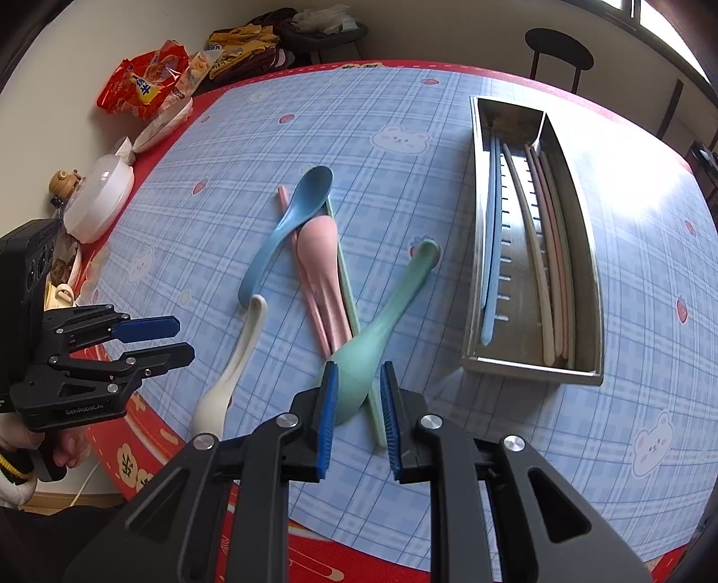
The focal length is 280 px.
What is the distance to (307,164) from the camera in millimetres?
283

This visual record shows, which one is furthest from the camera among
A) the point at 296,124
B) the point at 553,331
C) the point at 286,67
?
the point at 286,67

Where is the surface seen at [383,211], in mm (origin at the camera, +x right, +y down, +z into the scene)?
(24, -77, 235)

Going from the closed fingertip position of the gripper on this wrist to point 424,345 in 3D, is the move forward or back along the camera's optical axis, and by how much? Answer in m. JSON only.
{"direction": "forward", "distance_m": 0.056}

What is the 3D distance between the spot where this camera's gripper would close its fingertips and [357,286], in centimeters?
9.5

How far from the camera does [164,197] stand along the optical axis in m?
0.346

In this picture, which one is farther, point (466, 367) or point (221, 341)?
point (221, 341)

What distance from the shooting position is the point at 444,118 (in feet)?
0.891

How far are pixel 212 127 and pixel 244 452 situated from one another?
560 millimetres

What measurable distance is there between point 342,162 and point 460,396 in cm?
25.0

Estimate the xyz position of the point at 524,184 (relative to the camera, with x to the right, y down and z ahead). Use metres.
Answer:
(0.161, -0.110, 0.214)

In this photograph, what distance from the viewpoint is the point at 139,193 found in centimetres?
39.1

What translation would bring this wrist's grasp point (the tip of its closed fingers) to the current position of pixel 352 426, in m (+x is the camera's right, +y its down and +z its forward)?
(-0.004, 0.051, 0.046)

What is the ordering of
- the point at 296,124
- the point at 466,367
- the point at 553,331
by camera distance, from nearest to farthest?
the point at 466,367 < the point at 553,331 < the point at 296,124

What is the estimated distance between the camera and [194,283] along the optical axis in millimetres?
256

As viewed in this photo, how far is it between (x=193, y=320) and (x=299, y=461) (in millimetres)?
228

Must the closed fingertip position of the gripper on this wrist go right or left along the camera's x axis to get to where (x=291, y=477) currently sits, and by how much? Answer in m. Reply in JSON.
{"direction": "left", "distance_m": 0.019}

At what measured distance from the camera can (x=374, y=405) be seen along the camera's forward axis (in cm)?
17.4

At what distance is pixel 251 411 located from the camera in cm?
19.3

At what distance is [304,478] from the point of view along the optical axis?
2.50 inches

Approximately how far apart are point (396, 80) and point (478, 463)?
47.2 cm

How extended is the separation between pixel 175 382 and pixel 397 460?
244 mm

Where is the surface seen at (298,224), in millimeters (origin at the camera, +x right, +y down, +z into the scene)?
(-52, -65, 233)

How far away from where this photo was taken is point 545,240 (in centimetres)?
19.0

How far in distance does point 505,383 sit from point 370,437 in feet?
0.326

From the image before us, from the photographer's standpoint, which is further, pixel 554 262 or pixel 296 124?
pixel 296 124

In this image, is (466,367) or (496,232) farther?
(496,232)
